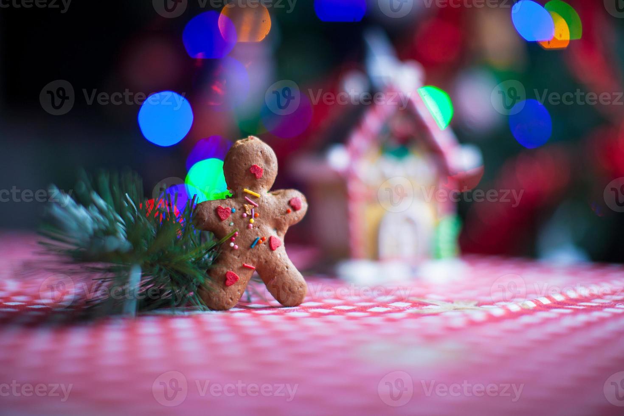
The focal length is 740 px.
Tell me the distance from the viewpoint to the gingerbread man cookie. Answer: Approx. 16.5 inches
Looking at this photo, what's the depth of the gingerbread house? Answer: Approx. 22.0 inches
What's the as-the-crow-flies distance from the gingerbread man cookie at (252, 229) to the gingerbread house at (388, 184)? Answer: Approx. 6.7 inches
From the camera's point of view, which is nearer: the spot at pixel (285, 20) or the spot at pixel (381, 62)? Answer: The spot at pixel (381, 62)
distance from camera to the spot at pixel (365, 180)? Answer: Approx. 21.7 inches
Is the spot at pixel (517, 77) out past 10 inches from the camera? (yes/no) Answer: Yes
What's the straight distance from the spot at pixel (381, 62) over to the spot at pixel (285, 20)? Answer: Approx. 10.9 inches
Now find how far the spot at pixel (517, 77) is from the spot at pixel (365, 180). Answer: Approx. 11.4 inches
